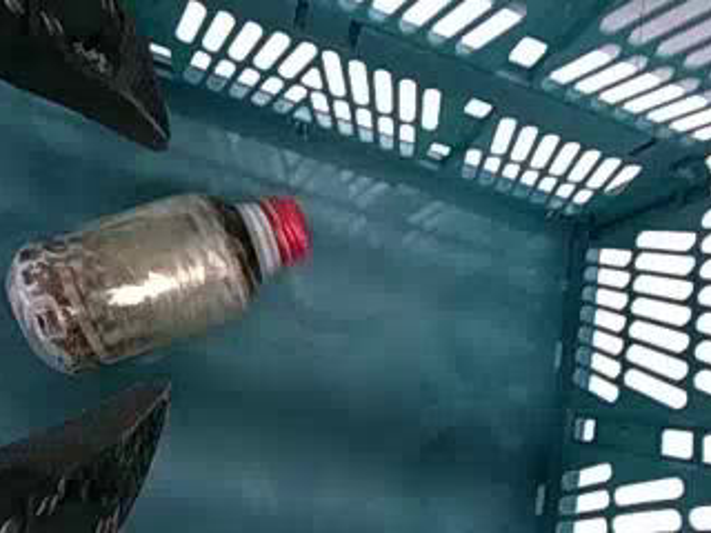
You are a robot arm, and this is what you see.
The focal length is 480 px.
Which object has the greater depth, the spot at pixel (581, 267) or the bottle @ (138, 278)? The spot at pixel (581, 267)
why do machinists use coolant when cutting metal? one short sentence It carries away heat and reduces friction, so the tool lasts longer and the cut is cleaner.
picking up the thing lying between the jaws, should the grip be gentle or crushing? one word Gentle
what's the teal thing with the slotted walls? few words a plastic basket or crate
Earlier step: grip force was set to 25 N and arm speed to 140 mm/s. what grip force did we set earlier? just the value 25 N
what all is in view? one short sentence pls A clear bottle with a red cap lies in a teal slotted plastic basket, between two dark gripper fingers.
